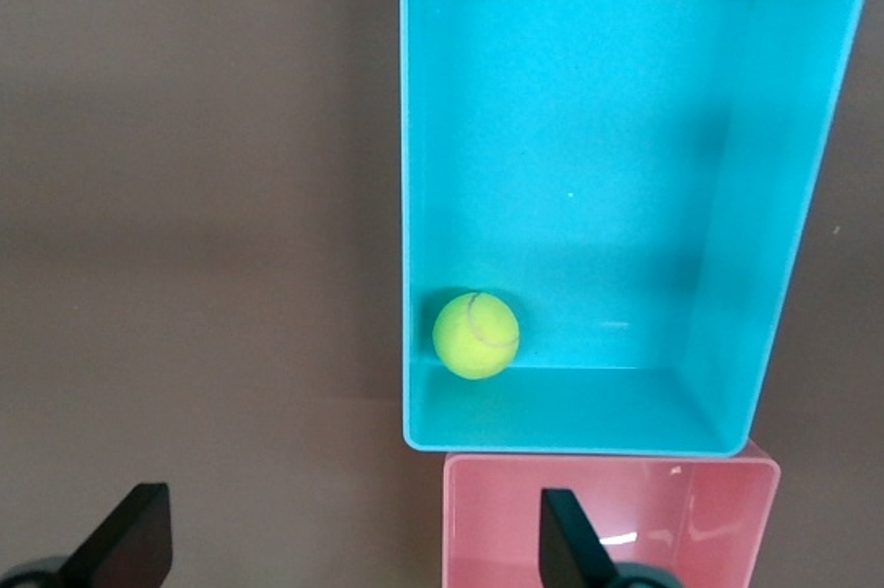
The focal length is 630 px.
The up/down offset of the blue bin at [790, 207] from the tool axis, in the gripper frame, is 75 millimeters up.
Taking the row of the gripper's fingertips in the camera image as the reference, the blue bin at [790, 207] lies above it.
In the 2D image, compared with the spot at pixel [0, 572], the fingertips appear higher.
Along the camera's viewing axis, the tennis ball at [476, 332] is 463 millimeters out.
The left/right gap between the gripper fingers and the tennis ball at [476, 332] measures 68 millimeters to the right.
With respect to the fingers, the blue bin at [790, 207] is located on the right.
